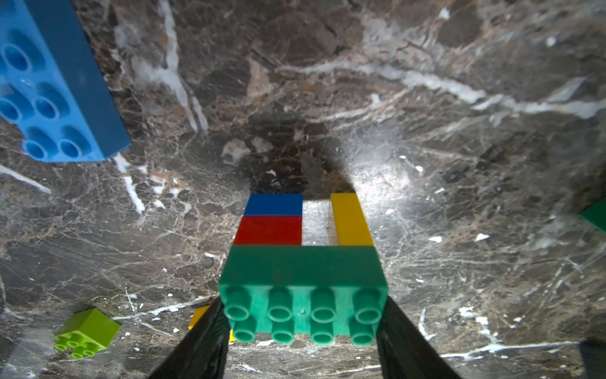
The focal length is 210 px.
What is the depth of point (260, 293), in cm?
7.8
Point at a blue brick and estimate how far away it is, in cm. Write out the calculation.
Position in the image: (282, 204)
Edges: (247, 204), (302, 204)
Apparent size = 302 - 247 = 55 px
True size ≈ 2.9 cm
Distance = focal length · true size / apparent size = 210 · 2.9 / 55 = 11.1 cm
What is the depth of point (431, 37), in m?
0.087
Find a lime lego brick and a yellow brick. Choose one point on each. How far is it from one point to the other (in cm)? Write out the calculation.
Lime lego brick: at (87, 333), depth ≈ 18.4 cm
Yellow brick: at (350, 221), depth ≈ 10.4 cm
Gap in the image plane ≈ 23.4 cm
Depth gap = 18.4 - 10.4 = 8.0 cm
Straight-line distance = √(gap in the image plane² + depth gap²) = √(23.4² + 8.0²) = 24.7 cm
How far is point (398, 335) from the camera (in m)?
0.070
